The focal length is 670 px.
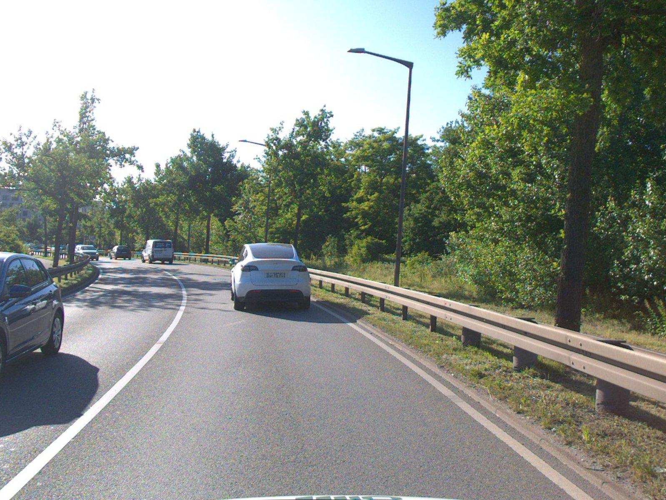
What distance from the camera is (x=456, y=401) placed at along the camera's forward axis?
6.66 meters

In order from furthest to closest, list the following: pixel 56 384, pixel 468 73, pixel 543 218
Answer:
pixel 543 218, pixel 468 73, pixel 56 384

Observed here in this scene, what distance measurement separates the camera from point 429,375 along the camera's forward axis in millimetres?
8198

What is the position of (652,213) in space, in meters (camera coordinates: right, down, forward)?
(7.24, -0.79, 15.45)

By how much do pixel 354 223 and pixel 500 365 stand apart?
5489cm

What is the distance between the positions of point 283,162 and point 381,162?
24.3 metres

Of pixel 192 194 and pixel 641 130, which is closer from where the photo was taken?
pixel 641 130

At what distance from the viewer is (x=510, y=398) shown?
655 centimetres

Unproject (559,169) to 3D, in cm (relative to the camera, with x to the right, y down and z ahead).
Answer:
(597, -202, 1793)

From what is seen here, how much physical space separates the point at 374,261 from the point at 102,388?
37.9 m

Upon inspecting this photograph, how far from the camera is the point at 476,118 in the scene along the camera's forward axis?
20081mm

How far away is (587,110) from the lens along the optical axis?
823 cm

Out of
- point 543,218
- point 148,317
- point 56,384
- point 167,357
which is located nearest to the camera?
point 56,384

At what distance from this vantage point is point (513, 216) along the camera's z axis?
61.5ft

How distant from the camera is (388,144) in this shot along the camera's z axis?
59204mm

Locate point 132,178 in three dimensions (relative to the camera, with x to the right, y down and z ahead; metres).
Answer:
(-22.95, -7.86, 76.44)

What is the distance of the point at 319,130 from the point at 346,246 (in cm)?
2518

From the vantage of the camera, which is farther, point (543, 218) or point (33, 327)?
point (543, 218)

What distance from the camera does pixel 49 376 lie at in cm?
785

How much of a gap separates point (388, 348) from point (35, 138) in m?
22.7

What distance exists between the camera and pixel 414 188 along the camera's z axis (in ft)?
179

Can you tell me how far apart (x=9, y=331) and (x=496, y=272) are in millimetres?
15483

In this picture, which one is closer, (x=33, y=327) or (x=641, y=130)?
(x=33, y=327)
